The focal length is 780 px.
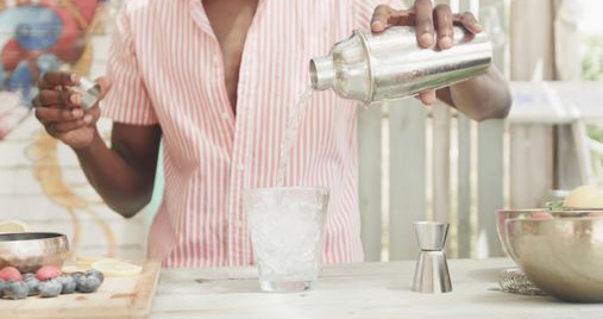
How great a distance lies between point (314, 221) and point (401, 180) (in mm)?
2247

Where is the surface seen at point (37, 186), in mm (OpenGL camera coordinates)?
(-1236, -125, -3603)

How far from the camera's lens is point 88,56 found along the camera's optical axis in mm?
3611

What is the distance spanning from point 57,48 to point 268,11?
197 centimetres

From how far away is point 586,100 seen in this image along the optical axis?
127 inches

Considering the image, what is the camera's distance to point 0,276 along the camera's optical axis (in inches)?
40.8

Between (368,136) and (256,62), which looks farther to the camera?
(368,136)

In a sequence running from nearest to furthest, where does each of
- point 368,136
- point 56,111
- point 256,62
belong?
point 56,111
point 256,62
point 368,136

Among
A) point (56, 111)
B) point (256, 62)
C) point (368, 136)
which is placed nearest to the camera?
point (56, 111)

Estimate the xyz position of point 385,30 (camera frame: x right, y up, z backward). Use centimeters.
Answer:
(13, 20, -119)

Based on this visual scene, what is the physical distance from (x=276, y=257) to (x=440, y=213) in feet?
7.69

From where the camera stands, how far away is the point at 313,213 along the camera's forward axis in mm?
1132

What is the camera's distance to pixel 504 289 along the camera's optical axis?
1.09 metres

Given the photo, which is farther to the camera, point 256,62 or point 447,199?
point 447,199

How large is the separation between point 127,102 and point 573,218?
1369 millimetres

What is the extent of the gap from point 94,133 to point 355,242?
2.35 ft

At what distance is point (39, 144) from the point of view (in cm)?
360

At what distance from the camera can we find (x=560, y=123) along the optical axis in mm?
3293

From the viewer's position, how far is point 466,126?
3.37m

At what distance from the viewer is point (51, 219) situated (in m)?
3.59

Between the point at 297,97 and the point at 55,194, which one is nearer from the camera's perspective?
the point at 297,97

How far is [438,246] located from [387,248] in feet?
7.35

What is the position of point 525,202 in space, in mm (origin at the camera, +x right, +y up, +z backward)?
(963, -187, -3383)
